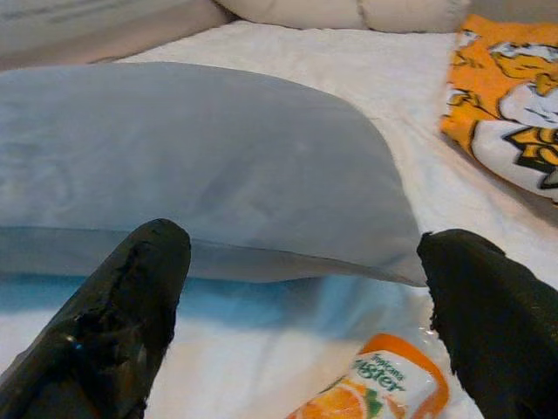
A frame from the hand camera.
Need to know the nearer one: the point at (x=42, y=148) or the point at (x=490, y=50).

point at (x=42, y=148)

What's the camera depth reading for the point at (x=164, y=25) in inches? Digits only.

36.1

Using depth, how far is the point at (x=126, y=211) from the point at (x=490, y=50) in inches? Digits only.

30.8

Could you estimate how far the small orange juice bottle seen at (x=375, y=392) is from the camera in inches? Digits only.

7.4

How far from the small orange juice bottle seen at (x=375, y=392) is the point at (x=42, y=148) in inches? Digits only.

9.5

